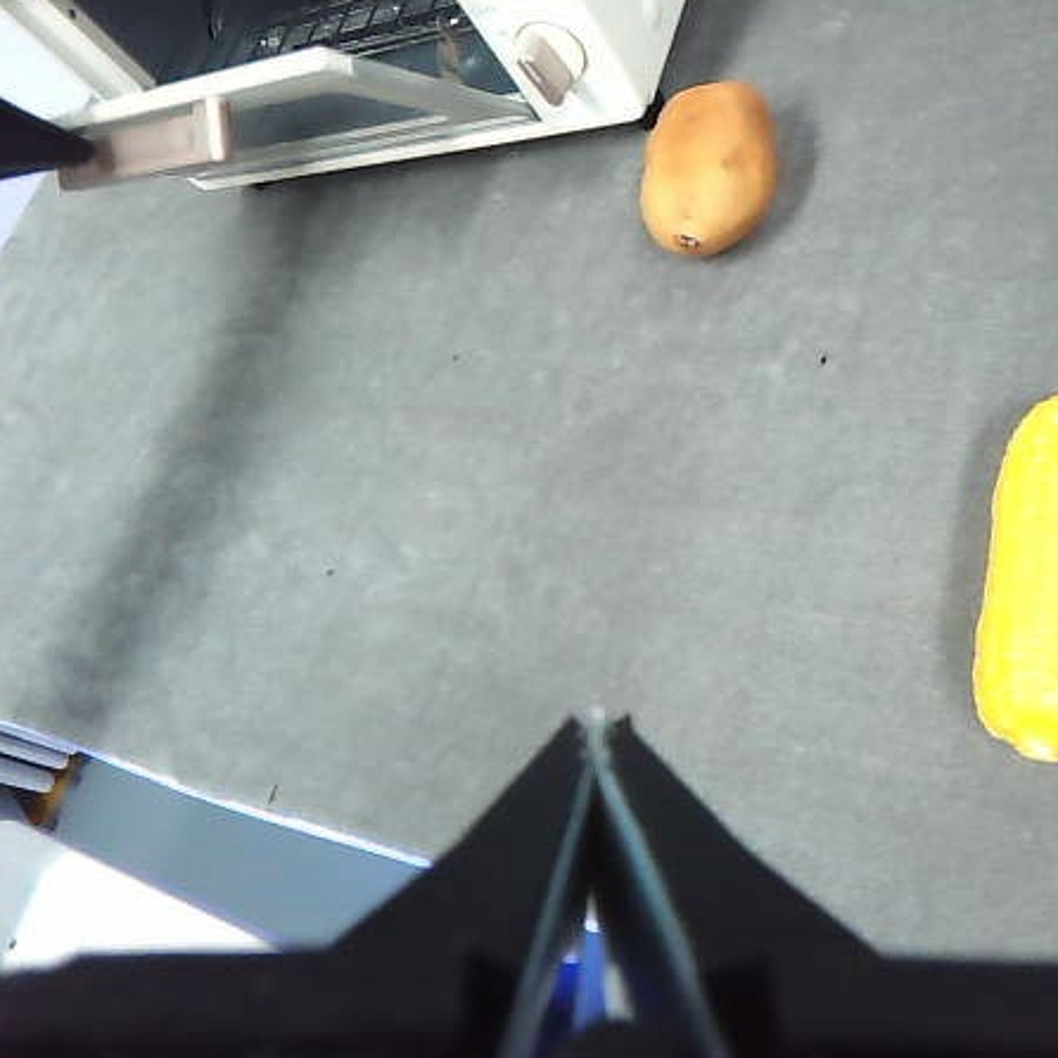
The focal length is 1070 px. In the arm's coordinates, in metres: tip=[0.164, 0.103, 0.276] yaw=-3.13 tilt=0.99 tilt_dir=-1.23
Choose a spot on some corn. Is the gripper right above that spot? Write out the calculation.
Corn: at (1047, 674)
Where the gripper would land: (967, 1015)
Gap right in the image ≈ 0.047 m
Gap up in the image ≈ 0.092 m
Image right, in the arm's axes = (cos(yaw), sin(yaw)) = (cos(-3.13), sin(-3.13)) = (-1.000, -0.012)
Image up, in the arm's axes = (-sin(yaw), cos(yaw)) = (0.012, -1.000)
Move = gap right × image right + gap up × image up = 0.047 × (-1.000, -0.012) + 0.092 × (0.012, -1.000) = (-0.046, -0.093) m
Target = tip + move = (0.164, 0.103) + (-0.046, -0.093) = (0.118, 0.010) m
Length of the move = √((-0.046)² + (-0.093)²) = 0.104 m
Lined up (within 0.02 m)? 0.104 ≥ 0.02, so no
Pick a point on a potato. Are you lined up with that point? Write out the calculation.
Potato: at (710, 153)
Where the gripper would land: (967, 1015)
Gap right in the image ≈ -0.045 m
Gap up in the image ≈ 0.354 m
Image right, in the arm's axes = (cos(yaw), sin(yaw)) = (cos(-3.13), sin(-3.13)) = (-1.000, -0.012)
Image up, in the arm's axes = (-sin(yaw), cos(yaw)) = (0.012, -1.000)
Move = gap right × image right + gap up × image up = -0.045 × (-1.000, -0.012) + 0.354 × (0.012, -1.000) = (0.049, -0.353) m
Target = tip + move = (0.164, 0.103) + (0.049, -0.353) = (0.213, -0.250) m
Length of the move = √(0.049² + (-0.353)²) = 0.356 m
Lined up (within 0.02 m)? 0.356 ≥ 0.02, so no
